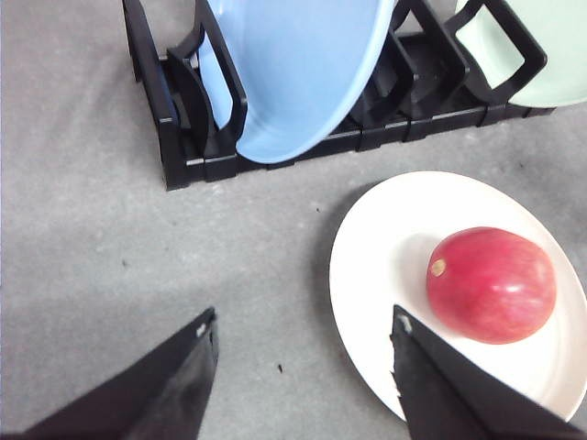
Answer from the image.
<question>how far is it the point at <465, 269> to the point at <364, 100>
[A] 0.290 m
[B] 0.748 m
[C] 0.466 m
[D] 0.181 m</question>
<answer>D</answer>
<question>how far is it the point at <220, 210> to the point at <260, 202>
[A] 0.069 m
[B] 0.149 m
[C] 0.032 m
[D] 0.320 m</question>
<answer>C</answer>
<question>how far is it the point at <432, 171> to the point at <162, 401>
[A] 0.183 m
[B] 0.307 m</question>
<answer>B</answer>
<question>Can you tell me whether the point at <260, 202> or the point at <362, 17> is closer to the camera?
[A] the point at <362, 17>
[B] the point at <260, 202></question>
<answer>A</answer>
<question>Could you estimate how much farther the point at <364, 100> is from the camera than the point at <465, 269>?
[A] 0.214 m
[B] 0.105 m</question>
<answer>B</answer>
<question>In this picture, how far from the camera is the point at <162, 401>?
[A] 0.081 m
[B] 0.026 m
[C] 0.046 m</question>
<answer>A</answer>
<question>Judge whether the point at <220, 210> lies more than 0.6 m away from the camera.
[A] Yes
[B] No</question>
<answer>B</answer>
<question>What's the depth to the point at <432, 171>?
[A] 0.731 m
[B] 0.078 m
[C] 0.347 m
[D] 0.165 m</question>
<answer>C</answer>
